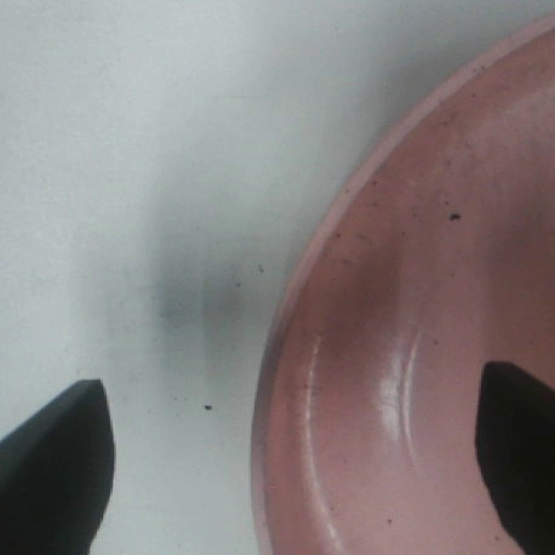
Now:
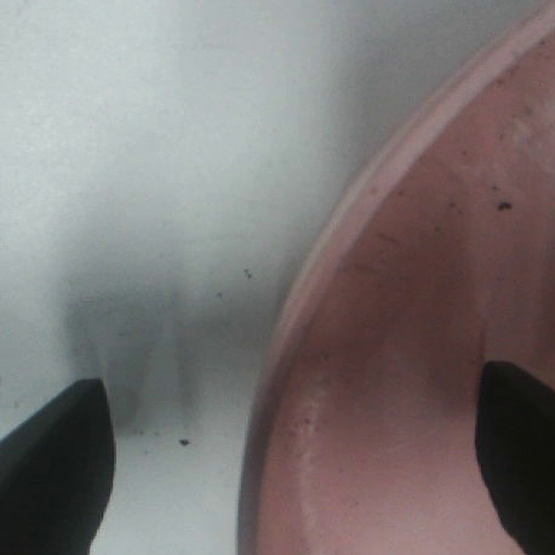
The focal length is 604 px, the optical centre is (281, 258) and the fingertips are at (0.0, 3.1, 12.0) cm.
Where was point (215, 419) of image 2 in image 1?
[231, 387]
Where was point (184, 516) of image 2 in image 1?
[207, 473]
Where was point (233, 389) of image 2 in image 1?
[246, 361]
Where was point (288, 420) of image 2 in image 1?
[289, 385]
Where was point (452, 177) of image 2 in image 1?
[410, 190]
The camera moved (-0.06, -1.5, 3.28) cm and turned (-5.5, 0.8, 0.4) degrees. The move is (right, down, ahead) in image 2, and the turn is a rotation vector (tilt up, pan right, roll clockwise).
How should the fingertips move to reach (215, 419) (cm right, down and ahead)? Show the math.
Match in image 1: (231, 387)
Lens distortion: small
Without the rotation = (231, 387) rotated by (5.5, -0.8, -0.4) degrees = (224, 328)
Parallax in y = 328 - 419 = -91 px
Pixels from centre = 328 - 258 = 70 px
Depth = (focal length * move down - pixels from centre * move ahead) / parallax = (604 * (-1.5) - 70 * 3.28) / (-91) = (-906 - 229.6) / (-91) = -1135.6 / (-91) = 12.5 cm
Right of the camera = (x - centre x) * depth / focal length = (215 - 281) * 12.5 / 604 = -1.4 cm
Down from the camera = (y - centre y) * depth / focal length = (419 - 258) * 12.5 / 604 = 3.3 cm
Offset = (right, down, depth) - fingertips = (-1.4, 3.3, 12.5) - (0.0, 3.1, 12.0) = (-1.4, 0.2, 0.5) cm
Between the fingers? yes
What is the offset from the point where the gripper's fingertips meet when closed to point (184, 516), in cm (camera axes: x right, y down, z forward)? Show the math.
Match in image 1: (207, 473)
Lens distortion: small
Without the rotation = (207, 473) rotated by (5.5, -0.8, -0.4) degrees = (202, 410)
Parallax in y = 410 - 516 = -106 px
Pixels from centre = 410 - 258 = 152 px
Depth = (focal length * move down - pixels from centre * move ahead) / parallax = (604 * (-1.5) - 152 * 3.28) / (-106) = (-906 - 498.56) / (-106) = -1404.56 / (-106) = 13.3 cm
Right of the camera = (x - centre x) * depth / focal length = (184 - 281) * 13.3 / 604 = -2.1 cm
Down from the camera = (y - centre y) * depth / focal length = (516 - 258) * 13.3 / 604 = 5.7 cm
Offset = (right, down, depth) - fingertips = (-2.1, 5.7, 13.3) - (0.0, 3.1, 12.0) = (-2.1, 2.6, 1.3) cm
Between the fingers? no
